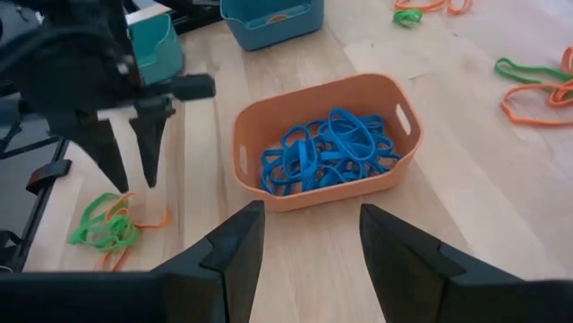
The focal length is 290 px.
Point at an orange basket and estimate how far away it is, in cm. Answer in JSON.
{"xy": [367, 93], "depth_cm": 28.2}
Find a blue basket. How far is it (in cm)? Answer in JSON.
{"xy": [255, 14], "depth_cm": 49.2}
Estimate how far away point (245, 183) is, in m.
0.247
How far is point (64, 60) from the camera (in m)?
0.210
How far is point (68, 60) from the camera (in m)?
0.211
